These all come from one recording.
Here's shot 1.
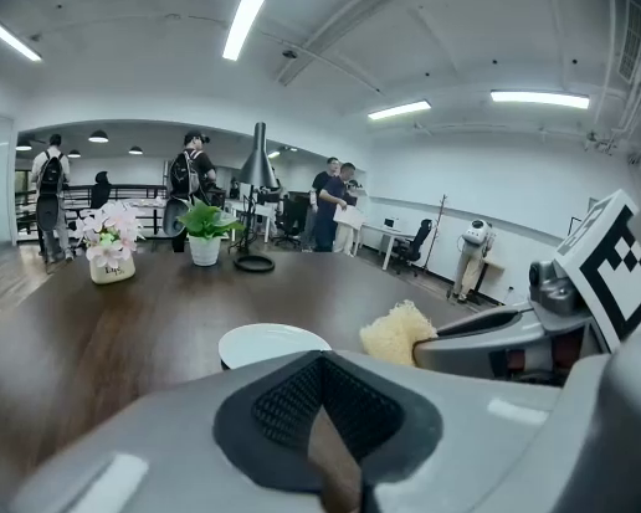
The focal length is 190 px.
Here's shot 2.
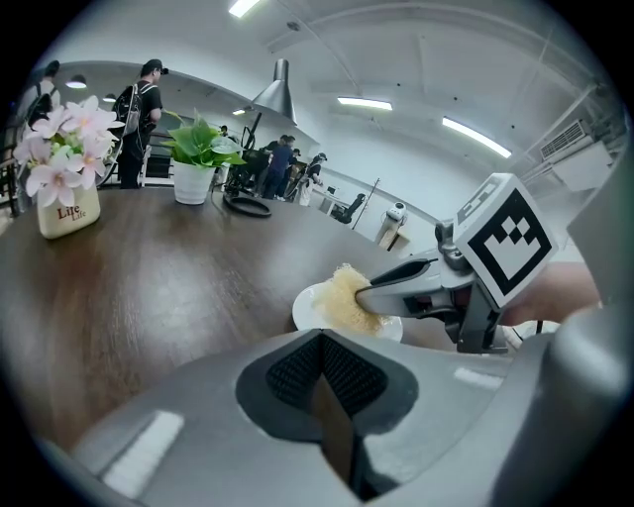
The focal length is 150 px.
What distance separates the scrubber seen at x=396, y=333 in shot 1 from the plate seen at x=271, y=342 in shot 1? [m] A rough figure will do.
0.2
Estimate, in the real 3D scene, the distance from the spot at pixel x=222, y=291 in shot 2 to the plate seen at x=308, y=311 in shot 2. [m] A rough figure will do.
0.1
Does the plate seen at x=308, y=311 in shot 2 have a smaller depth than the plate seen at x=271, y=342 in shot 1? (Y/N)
Y
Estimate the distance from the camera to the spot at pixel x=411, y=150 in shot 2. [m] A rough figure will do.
2.8
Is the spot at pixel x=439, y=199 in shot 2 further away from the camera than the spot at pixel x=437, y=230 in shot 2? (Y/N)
Y
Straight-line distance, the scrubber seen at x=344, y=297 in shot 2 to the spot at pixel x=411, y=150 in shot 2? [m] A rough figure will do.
4.3
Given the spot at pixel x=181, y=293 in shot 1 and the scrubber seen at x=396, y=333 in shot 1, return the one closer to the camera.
scrubber seen at x=396, y=333 in shot 1
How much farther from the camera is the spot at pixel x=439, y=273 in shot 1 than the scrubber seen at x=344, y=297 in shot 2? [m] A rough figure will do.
3.2
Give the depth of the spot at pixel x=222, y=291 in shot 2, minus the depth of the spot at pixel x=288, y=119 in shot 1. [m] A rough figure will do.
-3.1
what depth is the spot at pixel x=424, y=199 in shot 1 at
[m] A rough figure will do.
3.5
